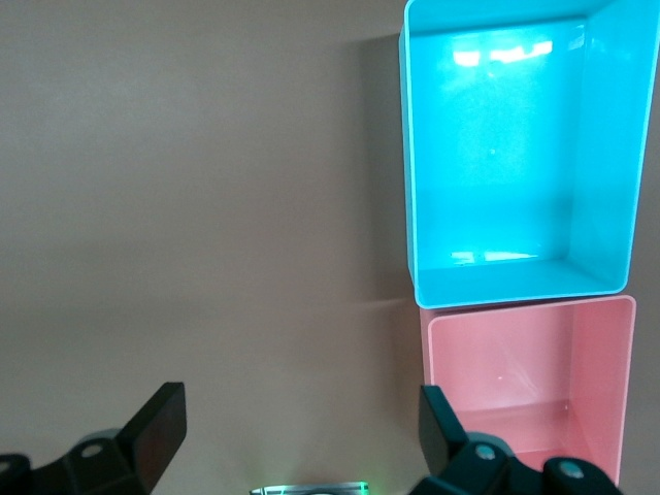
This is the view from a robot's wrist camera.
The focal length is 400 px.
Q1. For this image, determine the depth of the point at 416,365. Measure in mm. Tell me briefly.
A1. From where the picture was taken, the point at 416,365 is about 580 millimeters away.

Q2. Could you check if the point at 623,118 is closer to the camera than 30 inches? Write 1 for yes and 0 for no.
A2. 1

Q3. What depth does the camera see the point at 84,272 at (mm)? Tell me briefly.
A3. From the lens, the point at 84,272 is about 540 millimeters away.

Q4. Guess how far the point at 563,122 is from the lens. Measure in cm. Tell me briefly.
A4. The camera sees the point at 563,122 at a depth of 48.9 centimeters.

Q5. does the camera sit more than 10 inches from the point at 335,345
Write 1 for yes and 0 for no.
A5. 1

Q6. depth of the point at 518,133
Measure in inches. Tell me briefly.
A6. The estimated depth of the point at 518,133 from the camera is 19.4 inches.

